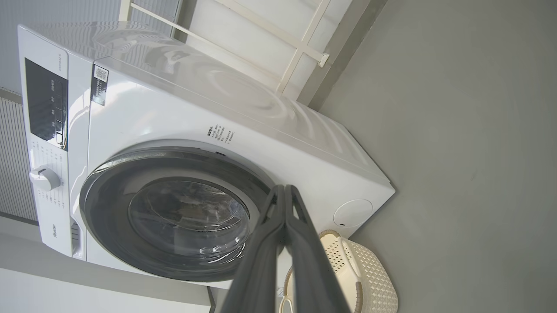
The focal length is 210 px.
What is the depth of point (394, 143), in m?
0.594
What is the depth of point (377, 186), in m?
0.495
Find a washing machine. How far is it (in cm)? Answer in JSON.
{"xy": [167, 140], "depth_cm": 38.8}
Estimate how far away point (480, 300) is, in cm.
31.1
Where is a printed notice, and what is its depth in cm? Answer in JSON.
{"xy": [219, 133], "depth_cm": 39.1}
